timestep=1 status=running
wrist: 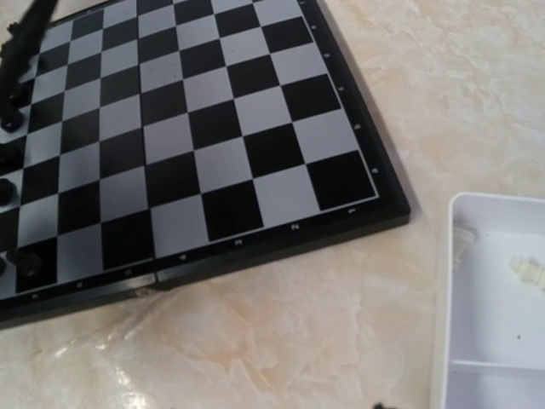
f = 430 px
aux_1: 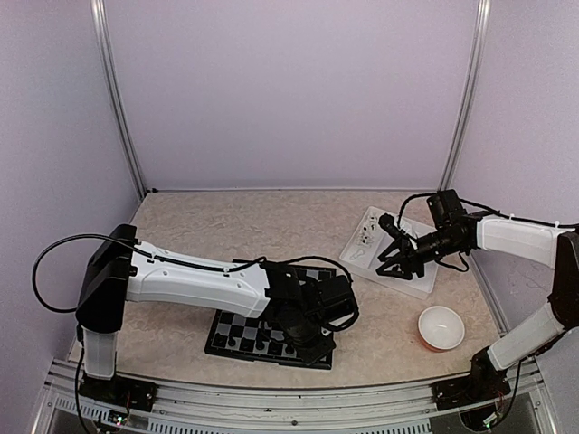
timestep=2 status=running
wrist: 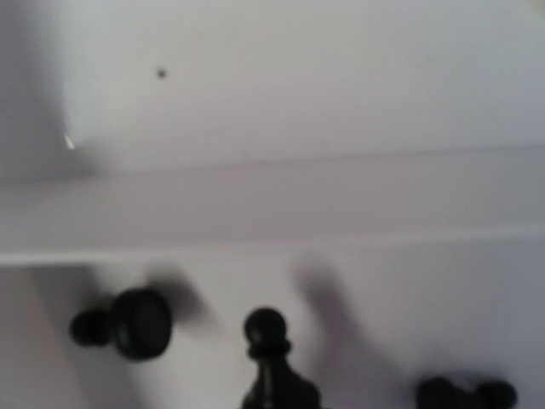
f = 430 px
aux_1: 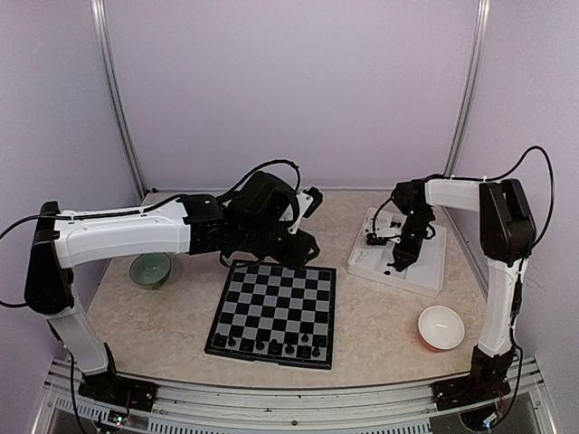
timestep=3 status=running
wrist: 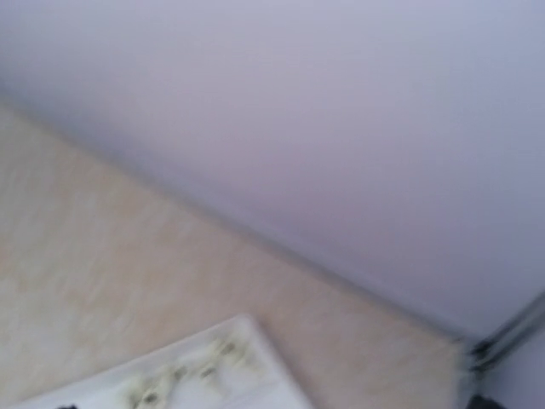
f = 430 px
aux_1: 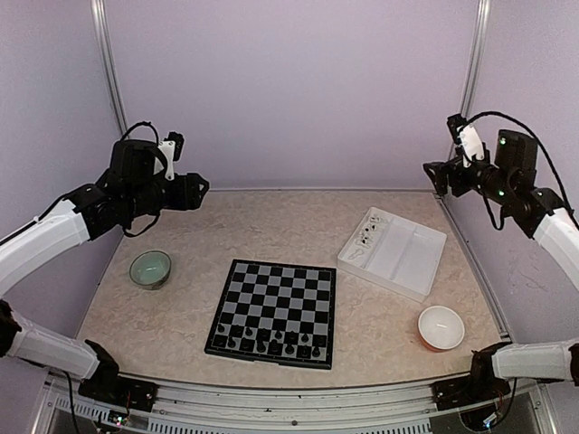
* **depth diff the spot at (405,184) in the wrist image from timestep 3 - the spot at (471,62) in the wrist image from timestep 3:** 4.3 inches.
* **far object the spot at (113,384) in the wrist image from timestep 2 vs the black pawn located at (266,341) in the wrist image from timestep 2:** The spot at (113,384) in the wrist image from timestep 2.
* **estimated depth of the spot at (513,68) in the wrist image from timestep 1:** 10.8 inches.
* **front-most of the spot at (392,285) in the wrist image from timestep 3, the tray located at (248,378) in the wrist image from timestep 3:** The tray located at (248,378) in the wrist image from timestep 3.
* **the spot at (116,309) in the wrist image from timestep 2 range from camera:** 3.3 inches.
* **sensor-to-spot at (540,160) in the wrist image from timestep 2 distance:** 2.8 inches.
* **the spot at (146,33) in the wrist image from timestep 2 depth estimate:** 2.8 inches.
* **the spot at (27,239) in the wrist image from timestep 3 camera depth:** 19.3 inches.
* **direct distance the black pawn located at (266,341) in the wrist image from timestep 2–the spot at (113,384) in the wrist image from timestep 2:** 2.2 inches.
